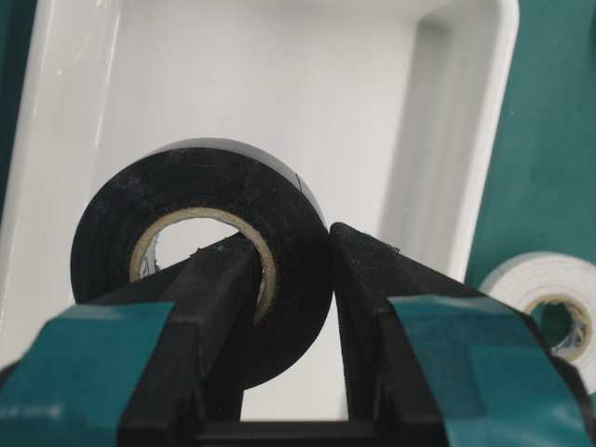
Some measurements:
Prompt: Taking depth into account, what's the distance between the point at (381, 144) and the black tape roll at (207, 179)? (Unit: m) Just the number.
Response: 0.194

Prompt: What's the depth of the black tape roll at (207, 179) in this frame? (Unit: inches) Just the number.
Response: 5.5

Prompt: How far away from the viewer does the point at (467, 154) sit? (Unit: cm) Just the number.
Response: 28.2

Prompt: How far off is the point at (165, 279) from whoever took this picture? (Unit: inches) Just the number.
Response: 4.4

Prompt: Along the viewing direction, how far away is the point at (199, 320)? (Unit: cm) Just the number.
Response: 9.4

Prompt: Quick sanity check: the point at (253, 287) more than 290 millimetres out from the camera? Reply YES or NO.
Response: NO

